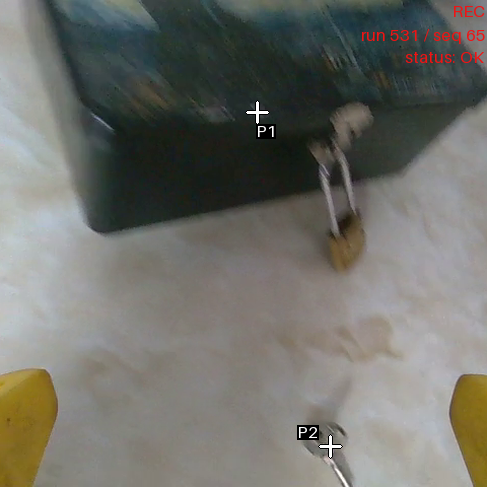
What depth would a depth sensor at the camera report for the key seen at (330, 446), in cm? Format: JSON {"result_cm": 19.5}
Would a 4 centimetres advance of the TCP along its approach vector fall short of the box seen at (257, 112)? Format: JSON {"result": true}
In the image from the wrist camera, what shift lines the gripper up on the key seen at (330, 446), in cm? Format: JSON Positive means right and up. {"right_cm": 3.8, "up_cm": -10.2}
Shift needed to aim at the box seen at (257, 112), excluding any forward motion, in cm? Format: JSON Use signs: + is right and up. {"right_cm": 0.1, "up_cm": 5.0}
